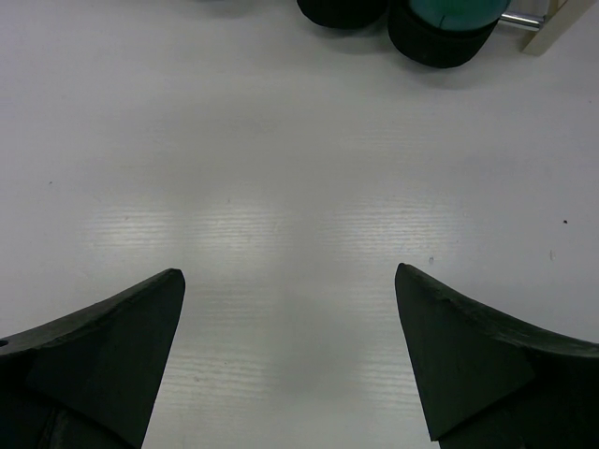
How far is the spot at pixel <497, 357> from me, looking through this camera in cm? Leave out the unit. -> 7.2
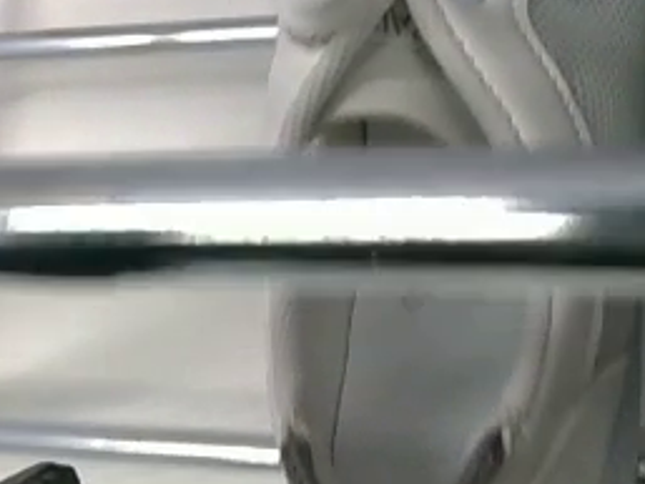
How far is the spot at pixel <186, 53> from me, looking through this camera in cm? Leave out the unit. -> 31.7
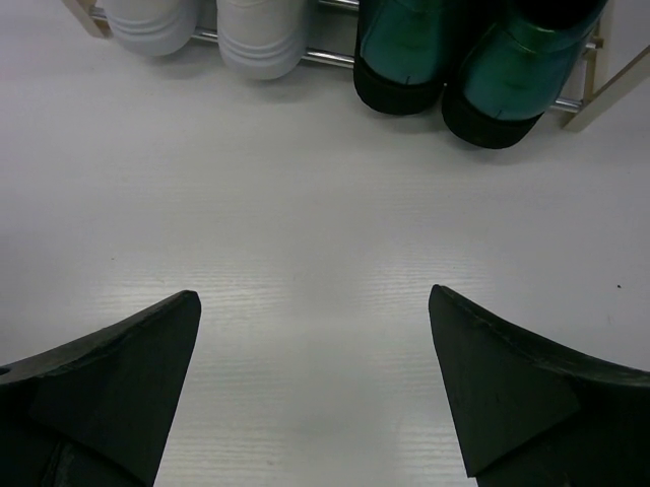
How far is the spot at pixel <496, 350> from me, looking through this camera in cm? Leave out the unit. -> 9.1
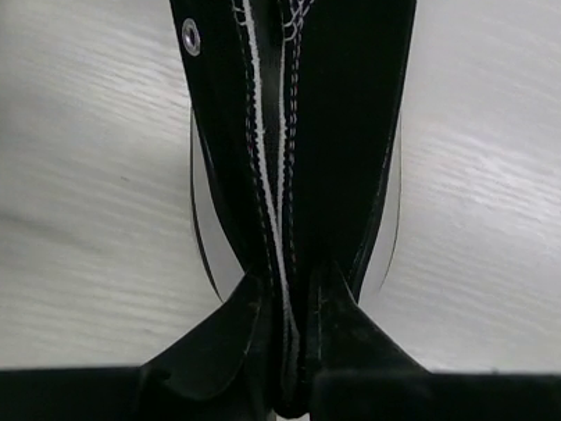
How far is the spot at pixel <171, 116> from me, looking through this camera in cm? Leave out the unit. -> 17.9
